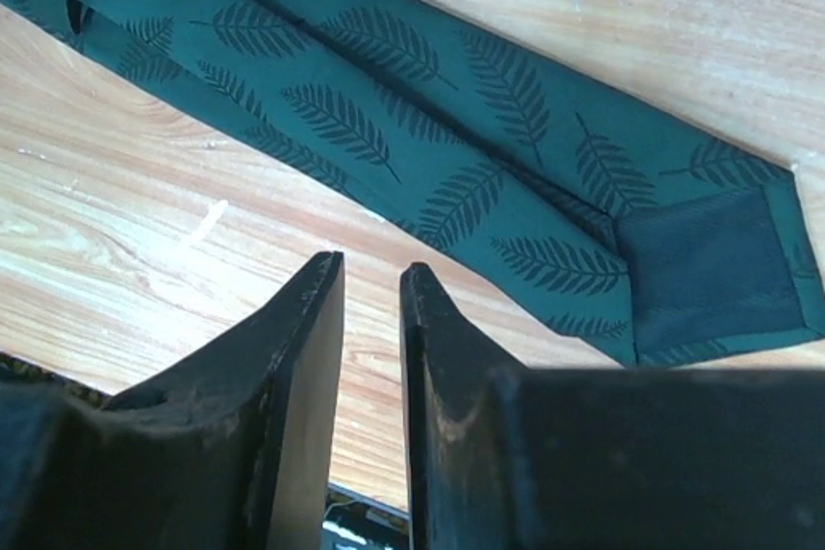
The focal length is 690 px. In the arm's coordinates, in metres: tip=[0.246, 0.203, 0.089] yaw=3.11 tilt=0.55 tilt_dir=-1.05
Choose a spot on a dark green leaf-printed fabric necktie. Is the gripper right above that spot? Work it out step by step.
Dark green leaf-printed fabric necktie: pixel (621, 220)
Spot straight below the gripper: (447, 155)
Offset right in the image: about 0.053 m
Offset up in the image: about -0.016 m
Image right, in the arm's axes = (cos(yaw), sin(yaw)) = (cos(3.11), sin(3.11)) = (-1.000, 0.032)
Image up, in the arm's axes = (-sin(yaw), cos(yaw)) = (-0.032, -1.000)
Move = offset right * image right + offset up * image up = 0.053 * (-1.000, 0.032) + (-0.016) * (-0.032, -1.000) = (-0.052, 0.018) m
New position = tip + move = (0.246, 0.203) + (-0.052, 0.018) = (0.194, 0.221) m
Distance to move = sqrt((-0.052)^2 + 0.018^2) = 0.055 m
Lined up (within 0.02 m)? 0.055 >= 0.02, so no
